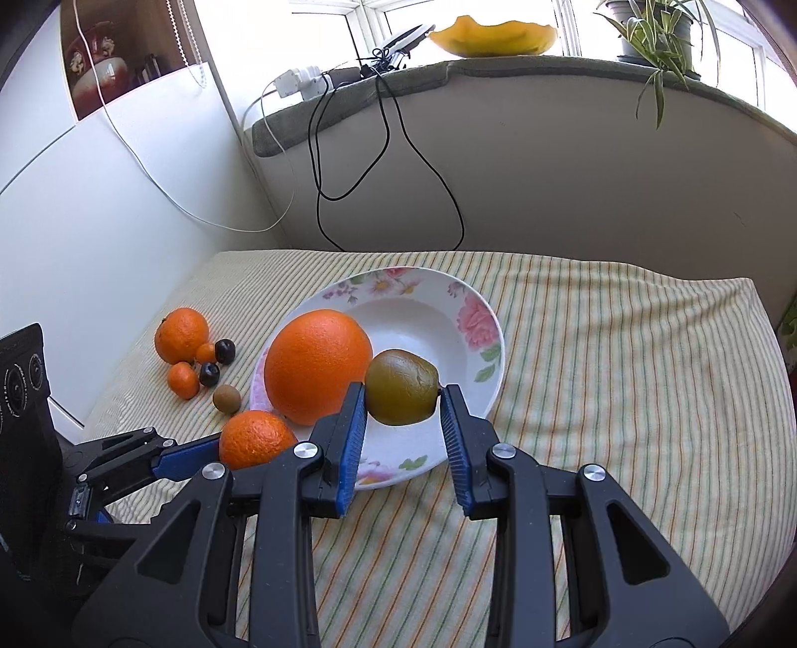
Horizontally in the photo, is the path from the small orange at (x=257, y=444) to the greenish-brown kiwi at (x=402, y=388) to the right or to the left?
right
Assuming the camera doesn't move, which way should the brown kiwi at (x=227, y=399) be pushed sideways so it sits in the horizontal centre of the image?
right
is the greenish-brown kiwi at (x=402, y=388) more than 0.041 metres across
Return a boolean.
False
From the brown kiwi at (x=227, y=399) to the white floral plate at (x=478, y=379): what is the 3D move in camera-relative left/right, up/down and forward/back? (Unit: m) No need to be exact. Use signs: + is right and down and forward.
(0.19, -0.03, -0.05)
Relative to the large orange at (x=318, y=364), where is the brown kiwi at (x=227, y=399) along the camera's left/right, up/down and forward/back axes? (Unit: m) No need to be exact. Count right and down and forward as positive.
(-0.10, 0.04, 0.06)
quick depth q: does the greenish-brown kiwi at (x=402, y=388) need to go farther from the cam or closer to the cam to get to the white floral plate at (x=478, y=379)?
farther
Suppose the large orange at (x=318, y=364) doesn't move. Would the small orange at (x=257, y=444) have to travel farther from the camera or closer to the camera to reach it?
farther
